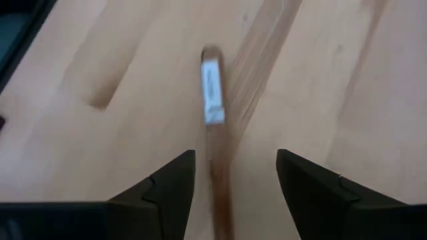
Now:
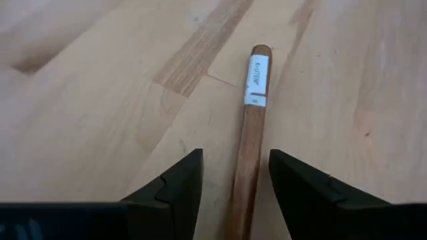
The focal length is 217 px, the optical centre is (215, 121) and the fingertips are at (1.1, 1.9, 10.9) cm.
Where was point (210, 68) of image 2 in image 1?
[268, 82]
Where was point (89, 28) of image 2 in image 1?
[139, 44]
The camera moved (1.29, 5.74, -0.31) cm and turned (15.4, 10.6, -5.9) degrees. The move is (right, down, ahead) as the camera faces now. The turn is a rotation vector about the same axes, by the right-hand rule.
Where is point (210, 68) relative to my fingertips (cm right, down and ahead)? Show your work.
In image 1: (268, 82)
Lens distortion: small
Without the rotation = (268, 82) rotated by (-15.4, -10.6, 5.9) degrees = (227, 145)
Parallax in y = 145 - 68 = 77 px
Pixels from centre = 145 - 121 = 24 px
Depth = (focal length * move down - pixels from centre * move ahead) / parallax = (217 * 5.74 - 24 * (-0.31)) / 77 = (1245.58 - (-7.44)) / 77 = 1253.02 / 77 = 16.3 cm
Right of the camera = (x - centre x) * depth / focal length = (210 - 215) * 16.3 / 217 = -0.4 cm
Down from the camera = (y - centre y) * depth / focal length = (68 - 121) * 16.3 / 217 = -4.0 cm
From the fingertips = (right, down, depth) - fingertips = (-0.4, -4.0, 16.3) - (1.1, 1.9, 10.9) = (-1.5, -5.9, 5.4) cm
Is that point where the fingertips would close? no
